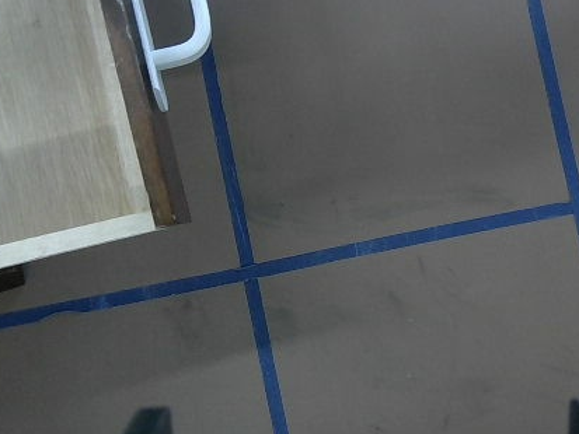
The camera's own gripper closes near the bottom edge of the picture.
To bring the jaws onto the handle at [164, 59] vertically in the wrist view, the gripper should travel 102 millimetres up.
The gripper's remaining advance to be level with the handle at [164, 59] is 159 millimetres.
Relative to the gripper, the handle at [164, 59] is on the left.
